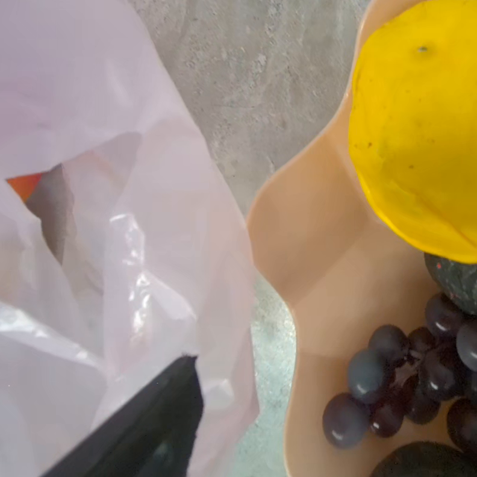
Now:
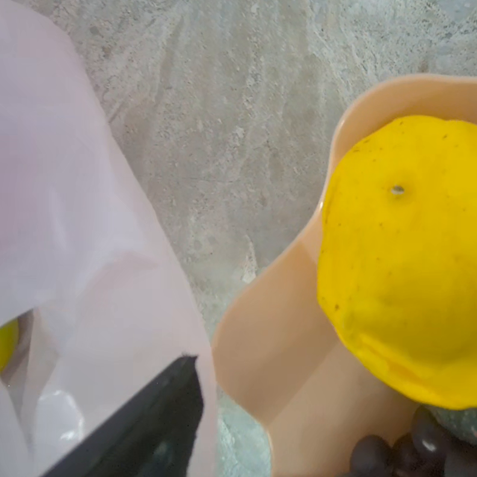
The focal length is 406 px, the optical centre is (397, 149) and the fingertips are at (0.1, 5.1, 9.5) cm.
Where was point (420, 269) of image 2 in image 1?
[444, 105]
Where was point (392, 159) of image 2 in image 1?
[417, 28]
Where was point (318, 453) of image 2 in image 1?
[339, 339]
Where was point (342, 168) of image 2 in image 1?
[371, 41]
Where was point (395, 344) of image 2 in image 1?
[421, 173]
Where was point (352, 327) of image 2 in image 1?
[383, 162]
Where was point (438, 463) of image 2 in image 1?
[450, 341]
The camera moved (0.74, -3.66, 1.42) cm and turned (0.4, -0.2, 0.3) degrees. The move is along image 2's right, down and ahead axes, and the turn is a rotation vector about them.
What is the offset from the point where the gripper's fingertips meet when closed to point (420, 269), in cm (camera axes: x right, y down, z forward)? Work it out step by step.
Match in image 1: (444, 105)
Lens distortion: small
Corrected for the turn = (444, 105) rotated by (-0.4, 0.2, -0.3) degrees = (445, 108)
Disparity in y = 108 - 269 = -161 px
Pixels from centre = 108 - 149 = -41 px
Depth = (focal length · move down - pixels from centre · move ahead) / disparity = (406 · (-3.66) - (-41) · 1.42) / (-161) = (-1485.96 - (-58.22)) / (-161) = -1427.74 / (-161) = 8.9 cm
Right of the camera ≈ 0.5 cm
Down from the camera ≈ 2.4 cm
Offset = (right, down, depth) - fingertips = (0.5, 2.4, 8.9) - (0.1, 5.1, 9.5) = (0.4, -2.7, -0.6) cm
Between the fingers? no
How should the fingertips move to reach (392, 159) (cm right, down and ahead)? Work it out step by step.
Match in image 1: (417, 28)
Lens distortion: small
Corrected for the turn = (417, 28) rotated by (-0.4, 0.2, -0.3) degrees = (418, 31)
Disparity in y = 31 - 159 = -128 px
Pixels from centre = 31 - 149 = -118 px
Depth = (focal length · move down - pixels from centre · move ahead) / disparity = (406 · (-3.66) - (-118) · 1.42) / (-128) = (-1485.96 - (-167.56)) / (-128) = -1318.4 / (-128) = 10.3 cm
Right of the camera = (x - centre x) · depth / focal length = (392 - 397) · 10.3 / 406 = -0.1 cm
Down from the camera = (y - centre y) · depth / focal length = (159 - 149) · 10.3 / 406 = 0.3 cm
Offset = (right, down, depth) - fingertips = (-0.1, 0.3, 10.3) - (0.1, 5.1, 9.5) = (-0.2, -4.8, 0.8) cm
Between the fingers? no
